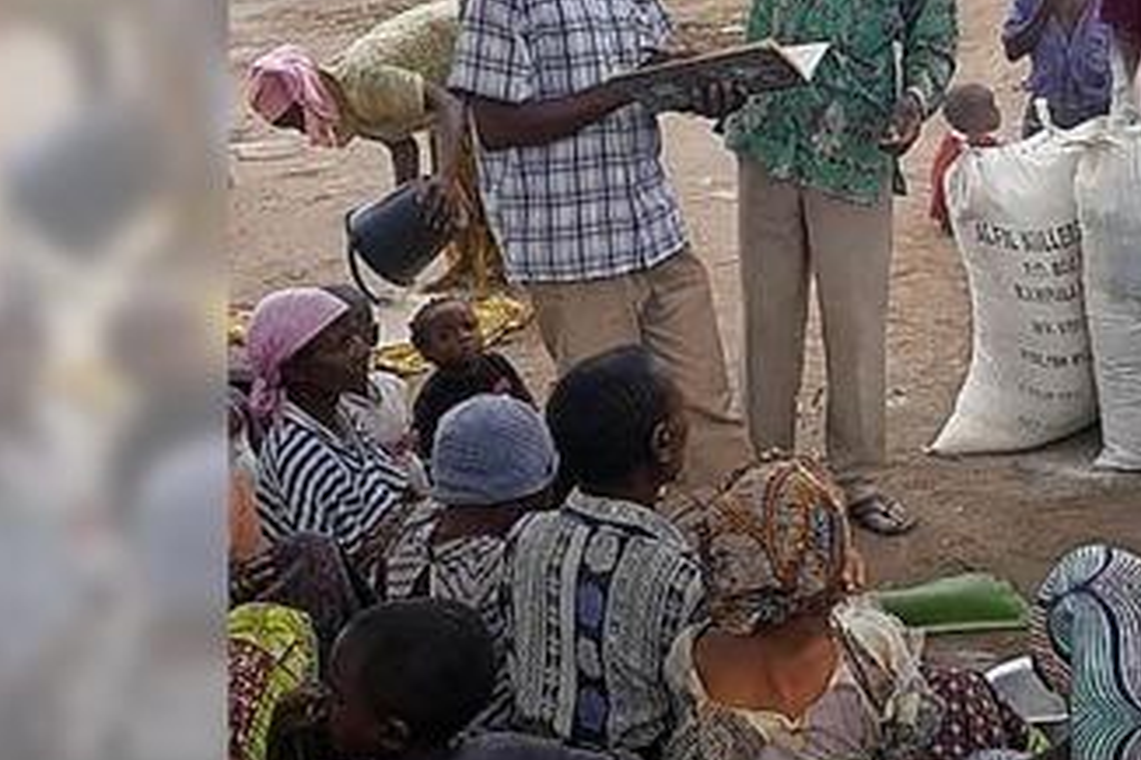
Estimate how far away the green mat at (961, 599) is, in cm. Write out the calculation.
Endpoints: (880, 608), (1024, 598)
Physical size ~ 25.8 cm
Size in pixels = sqrt((1024 - 880)**2 + (608 - 598)**2) = 144 px
Focal length ~ 2600 px
Depth = focal length * physical size / size in pixels = 2600 * 25.8 / 144 = 465.8 cm
